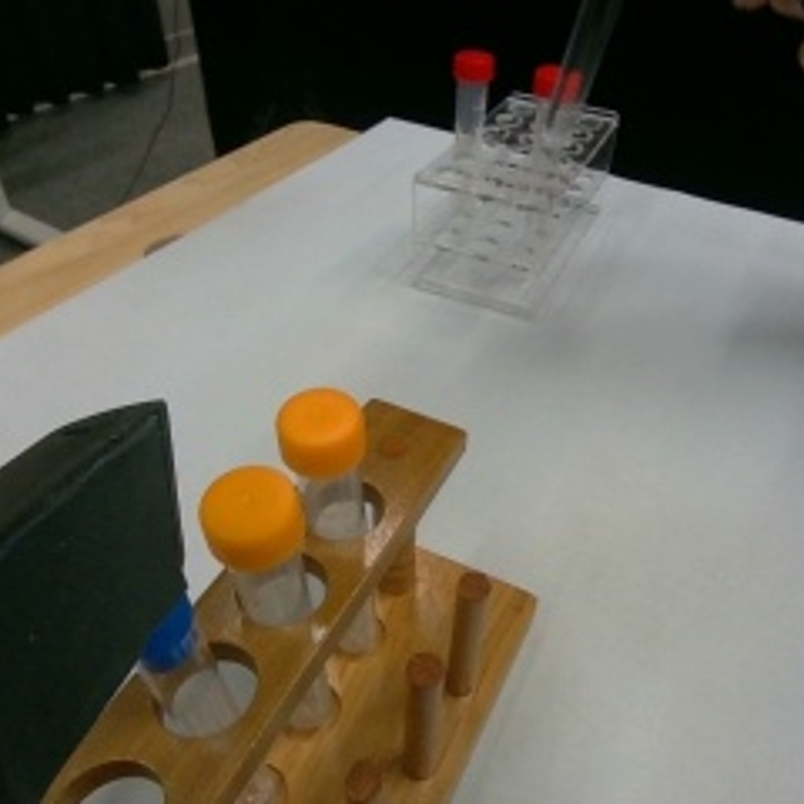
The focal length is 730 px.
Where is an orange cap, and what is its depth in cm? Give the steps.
Pixel: (249, 510)
Endpoints: (236, 469), (269, 568)
Size in pixels = √((269 - 236)² + (568 - 469)²) = 104 px
Physical size ≈ 2.2 cm
Distance = focal length × physical size / size in pixels = 730 × 2.2 / 104 = 15.4 cm
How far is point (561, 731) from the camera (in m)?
0.247
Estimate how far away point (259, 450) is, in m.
0.338
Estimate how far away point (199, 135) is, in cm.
213.2
